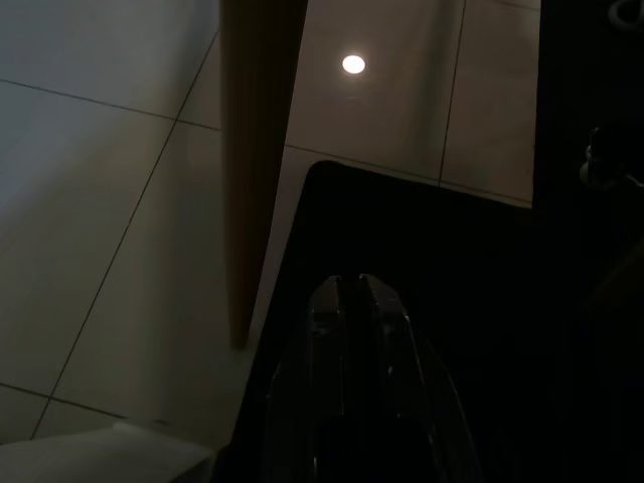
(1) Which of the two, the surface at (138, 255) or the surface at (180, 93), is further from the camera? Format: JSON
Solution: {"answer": "surface at (180, 93)"}
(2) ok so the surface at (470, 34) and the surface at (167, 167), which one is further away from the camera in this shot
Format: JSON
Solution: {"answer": "surface at (470, 34)"}
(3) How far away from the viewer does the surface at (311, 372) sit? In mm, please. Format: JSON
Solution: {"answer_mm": 71}
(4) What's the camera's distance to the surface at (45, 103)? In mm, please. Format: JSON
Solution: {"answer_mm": 857}
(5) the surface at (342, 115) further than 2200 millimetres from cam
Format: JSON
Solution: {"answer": false}
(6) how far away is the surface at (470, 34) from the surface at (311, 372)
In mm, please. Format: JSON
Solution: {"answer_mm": 1138}
